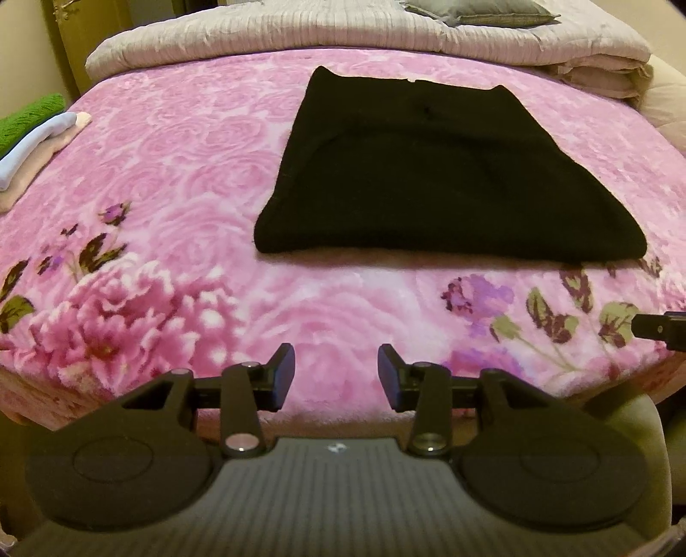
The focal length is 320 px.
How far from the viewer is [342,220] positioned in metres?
0.263

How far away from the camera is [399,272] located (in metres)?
0.258

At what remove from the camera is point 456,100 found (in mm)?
474

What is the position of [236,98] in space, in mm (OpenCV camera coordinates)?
(-186, -328, 510)

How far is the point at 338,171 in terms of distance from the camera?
0.998ft

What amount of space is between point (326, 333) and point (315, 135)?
0.797 feet

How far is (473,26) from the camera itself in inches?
25.00

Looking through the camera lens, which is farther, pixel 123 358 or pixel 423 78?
pixel 423 78

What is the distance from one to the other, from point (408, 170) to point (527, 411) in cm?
28.1

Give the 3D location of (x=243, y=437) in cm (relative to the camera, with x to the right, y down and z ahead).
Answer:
(-2.1, 3.6, 6.2)

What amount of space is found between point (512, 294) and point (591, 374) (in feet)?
0.344

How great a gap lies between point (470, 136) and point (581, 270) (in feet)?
0.659

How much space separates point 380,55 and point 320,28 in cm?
17.5

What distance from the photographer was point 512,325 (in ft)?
0.742

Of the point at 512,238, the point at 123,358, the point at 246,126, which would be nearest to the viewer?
the point at 123,358

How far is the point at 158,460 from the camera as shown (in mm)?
49

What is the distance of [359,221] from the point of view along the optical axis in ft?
0.859

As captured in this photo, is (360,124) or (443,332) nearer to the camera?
(443,332)

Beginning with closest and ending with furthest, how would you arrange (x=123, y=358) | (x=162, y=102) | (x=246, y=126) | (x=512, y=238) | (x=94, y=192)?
(x=123, y=358) → (x=512, y=238) → (x=94, y=192) → (x=246, y=126) → (x=162, y=102)

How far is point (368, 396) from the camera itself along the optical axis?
200 mm

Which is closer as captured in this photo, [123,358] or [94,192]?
[123,358]

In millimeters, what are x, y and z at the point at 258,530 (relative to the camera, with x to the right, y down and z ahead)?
(-12, 40, 37)

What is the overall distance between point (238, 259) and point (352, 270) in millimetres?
97
